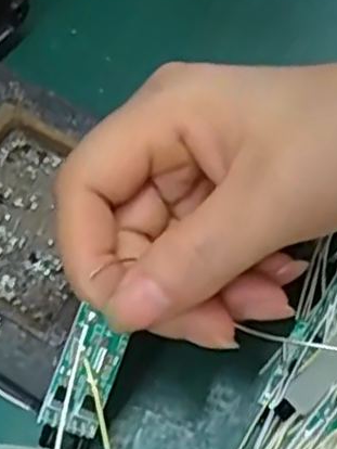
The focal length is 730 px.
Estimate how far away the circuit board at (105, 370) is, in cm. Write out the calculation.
Opposite edges: (95, 311), (53, 428)
Real size: about 3.3 cm
Size in the image = sqrt((95 - 53)^2 + (428 - 311)^2) = 124 px
Distance from the camera = focal length * real size / size in the image = 730 * 3.3 / 124 = 19.4 cm
